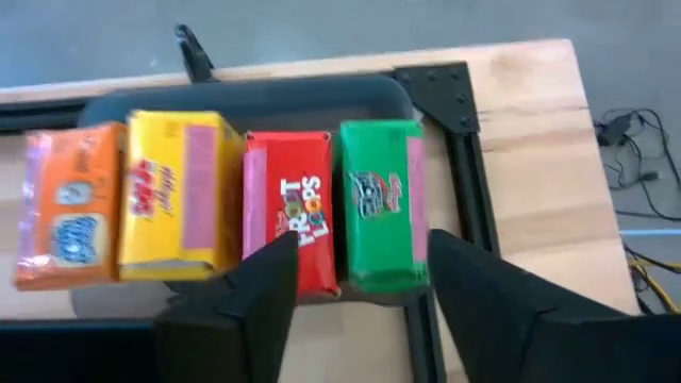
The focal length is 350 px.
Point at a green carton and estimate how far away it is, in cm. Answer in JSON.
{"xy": [381, 144], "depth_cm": 15.6}
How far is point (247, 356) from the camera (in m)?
0.062
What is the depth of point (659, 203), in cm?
116.9
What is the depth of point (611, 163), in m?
1.191
